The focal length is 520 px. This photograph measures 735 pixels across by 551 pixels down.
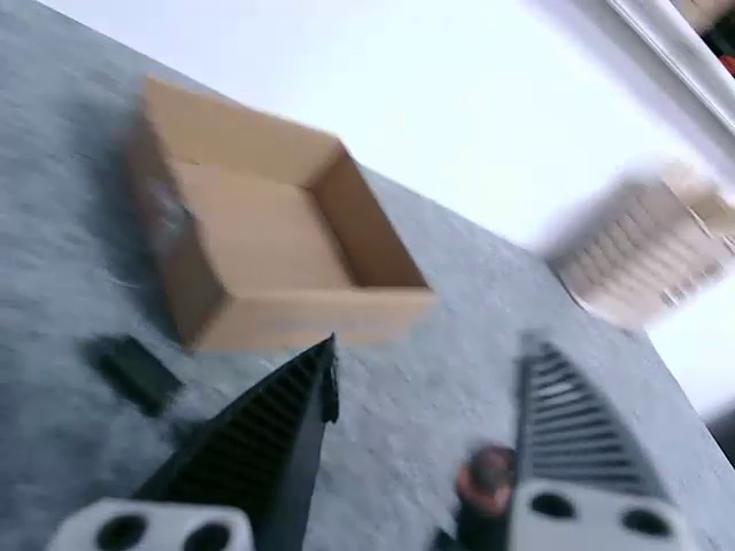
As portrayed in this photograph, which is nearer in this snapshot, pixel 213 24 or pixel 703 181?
pixel 213 24

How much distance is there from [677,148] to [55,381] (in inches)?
25.21

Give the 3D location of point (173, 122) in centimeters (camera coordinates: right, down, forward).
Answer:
(-11.6, -9.3, 31.4)

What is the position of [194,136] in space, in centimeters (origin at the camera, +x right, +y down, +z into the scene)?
(-10.8, -8.8, 32.8)

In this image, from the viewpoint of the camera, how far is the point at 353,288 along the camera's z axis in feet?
1.218

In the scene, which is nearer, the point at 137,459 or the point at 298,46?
the point at 137,459

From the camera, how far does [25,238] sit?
23.8 centimetres

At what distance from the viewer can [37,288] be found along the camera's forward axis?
0.225m

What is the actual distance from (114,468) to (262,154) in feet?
0.765

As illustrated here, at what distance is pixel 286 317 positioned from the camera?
25.6cm

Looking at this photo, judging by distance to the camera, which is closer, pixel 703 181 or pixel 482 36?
pixel 482 36

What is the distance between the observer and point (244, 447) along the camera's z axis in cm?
9.5

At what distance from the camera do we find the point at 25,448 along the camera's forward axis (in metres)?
0.183

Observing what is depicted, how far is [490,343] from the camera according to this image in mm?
444

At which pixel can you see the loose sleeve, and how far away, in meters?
[134,369], 0.215 meters

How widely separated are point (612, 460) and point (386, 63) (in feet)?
1.418

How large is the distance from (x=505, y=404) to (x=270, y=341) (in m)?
0.207

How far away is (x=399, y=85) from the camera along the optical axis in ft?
1.539
